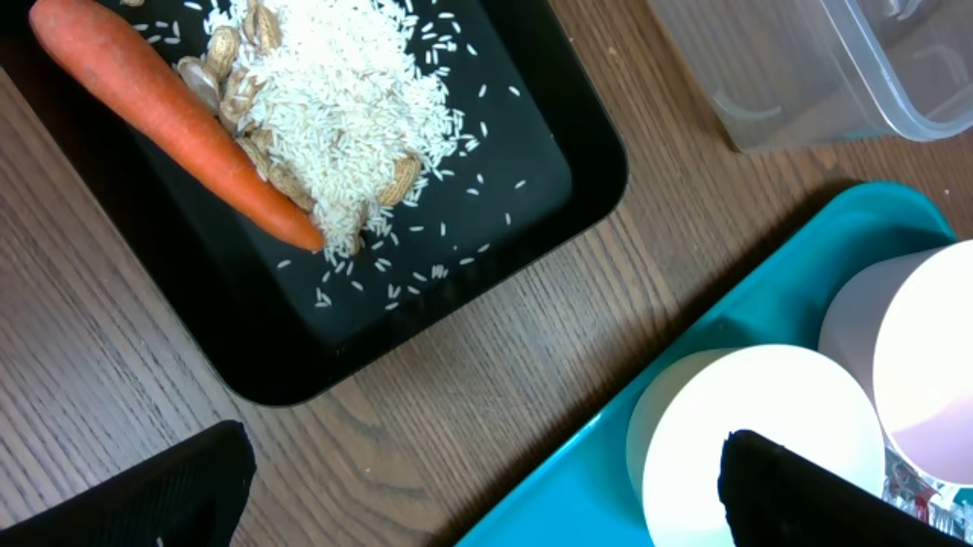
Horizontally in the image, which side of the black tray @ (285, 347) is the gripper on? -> Right
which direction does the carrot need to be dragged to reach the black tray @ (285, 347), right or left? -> Right
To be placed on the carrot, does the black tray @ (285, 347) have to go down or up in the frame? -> Up
